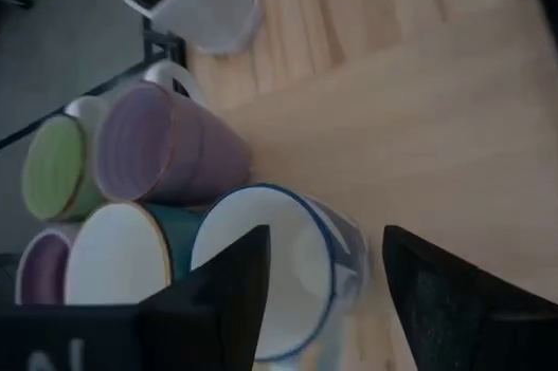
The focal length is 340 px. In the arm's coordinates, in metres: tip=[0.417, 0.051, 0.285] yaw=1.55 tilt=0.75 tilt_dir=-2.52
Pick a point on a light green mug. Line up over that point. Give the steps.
Light green mug: at (60, 191)
Where the gripper would land: (421, 254)
Offset right in the image ≈ -0.229 m
Offset up in the image ≈ 0.045 m
Image right, in the arm's axes = (cos(yaw), sin(yaw)) = (cos(1.55), sin(1.55)) = (0.021, 1.000)
Image up, in the arm's axes = (-sin(yaw), cos(yaw)) = (-1.000, 0.021)
Move = offset right · image right + offset up · image up = -0.229 · (0.021, 1.000) + 0.045 · (-1.000, 0.021) = (-0.050, -0.228) m
Goal = tip + move = (0.417, 0.051) + (-0.050, -0.228) = (0.367, -0.177) m
Distance to move = √((-0.050)² + (-0.228)²) = 0.233 m
Lined up before the move (within 0.02 m)? 0.233 ≥ 0.02, so no
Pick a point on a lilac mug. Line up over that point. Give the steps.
Lilac mug: at (171, 154)
Where the gripper would land: (421, 254)
Offset right in the image ≈ -0.125 m
Offset up in the image ≈ 0.060 m
Image right, in the arm's axes = (cos(yaw), sin(yaw)) = (cos(1.55), sin(1.55)) = (0.021, 1.000)
Image up, in the arm's axes = (-sin(yaw), cos(yaw)) = (-1.000, 0.021)
Move = offset right · image right + offset up · image up = -0.125 · (0.021, 1.000) + 0.060 · (-1.000, 0.021) = (-0.063, -0.124) m
Goal = tip + move = (0.417, 0.051) + (-0.063, -0.124) = (0.354, -0.073) m
Distance to move = √((-0.063)² + (-0.124)²) = 0.139 m
Lined up before the move (within 0.02 m)? 0.139 ≥ 0.02, so no
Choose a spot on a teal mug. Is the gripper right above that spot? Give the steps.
Teal mug: at (131, 248)
Where the gripper would land: (421, 254)
Offset right in the image ≈ -0.131 m
Offset up in the image ≈ 0.002 m
Image right, in the arm's axes = (cos(yaw), sin(yaw)) = (cos(1.55), sin(1.55)) = (0.021, 1.000)
Image up, in the arm's axes = (-sin(yaw), cos(yaw)) = (-1.000, 0.021)
Move = offset right · image right + offset up · image up = -0.131 · (0.021, 1.000) + 0.002 · (-1.000, 0.021) = (-0.005, -0.131) m
Goal = tip + move = (0.417, 0.051) + (-0.005, -0.131) = (0.412, -0.080) m
Distance to move = √((-0.005)² + (-0.131)²) = 0.131 m
Lined up (within 0.02 m)? 0.131 ≥ 0.02, so no
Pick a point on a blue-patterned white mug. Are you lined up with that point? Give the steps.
Blue-patterned white mug: at (319, 249)
Where the gripper would land: (421, 254)
Offset right in the image ≈ -0.023 m
Offset up in the image ≈ 0.000 m
Image right, in the arm's axes = (cos(yaw), sin(yaw)) = (cos(1.55), sin(1.55)) = (0.021, 1.000)
Image up, in the arm's axes = (-sin(yaw), cos(yaw)) = (-1.000, 0.021)
Move = offset right · image right + offset up · image up = -0.023 · (0.021, 1.000) + 0.000 · (-1.000, 0.021) = (0.000, -0.023) m
Goal = tip + move = (0.417, 0.051) + (0.000, -0.023) = (0.417, 0.028) m
Distance to move = √(0.000² + (-0.023)²) = 0.023 m
Lined up (within 0.02 m)? 0.023 ≥ 0.02, so no
